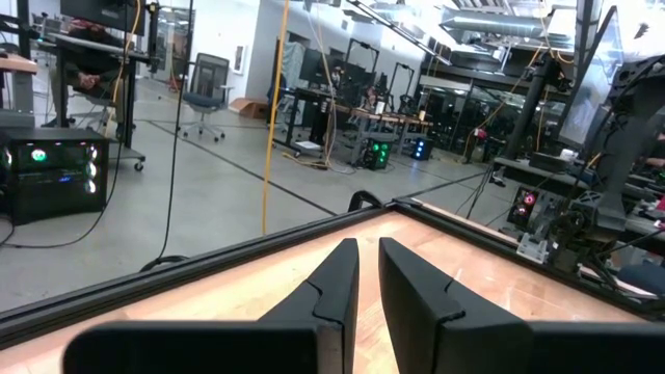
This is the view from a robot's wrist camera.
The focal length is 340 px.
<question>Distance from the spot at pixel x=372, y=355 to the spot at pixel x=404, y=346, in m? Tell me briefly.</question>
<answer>About 0.30 metres, straight-line.</answer>
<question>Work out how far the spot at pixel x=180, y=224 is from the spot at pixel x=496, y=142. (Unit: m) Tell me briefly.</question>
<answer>Just about 4.31 metres.</answer>
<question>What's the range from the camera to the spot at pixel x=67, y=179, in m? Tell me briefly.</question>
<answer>Close to 1.95 metres.</answer>
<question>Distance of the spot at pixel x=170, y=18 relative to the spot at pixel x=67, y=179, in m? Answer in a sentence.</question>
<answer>I get 3.27 metres.</answer>
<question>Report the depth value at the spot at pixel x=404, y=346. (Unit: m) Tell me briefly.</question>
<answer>Estimated at 0.08 metres.</answer>
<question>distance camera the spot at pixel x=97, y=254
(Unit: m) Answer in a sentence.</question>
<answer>The spot at pixel x=97, y=254 sits about 1.70 metres away.</answer>
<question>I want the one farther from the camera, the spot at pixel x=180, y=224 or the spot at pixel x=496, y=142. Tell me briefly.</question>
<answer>Farther: the spot at pixel x=496, y=142</answer>
